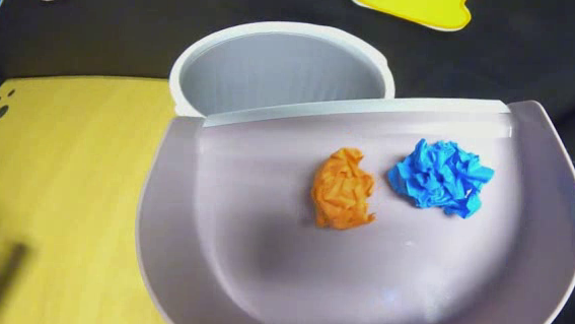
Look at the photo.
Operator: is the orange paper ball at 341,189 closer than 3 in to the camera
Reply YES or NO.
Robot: NO
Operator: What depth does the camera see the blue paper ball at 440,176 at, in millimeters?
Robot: ~152 mm
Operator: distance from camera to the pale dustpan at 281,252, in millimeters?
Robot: ~166 mm
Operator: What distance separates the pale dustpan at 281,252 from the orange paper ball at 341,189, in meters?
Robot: ~0.05 m
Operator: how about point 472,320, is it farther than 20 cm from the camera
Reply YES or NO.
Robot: NO
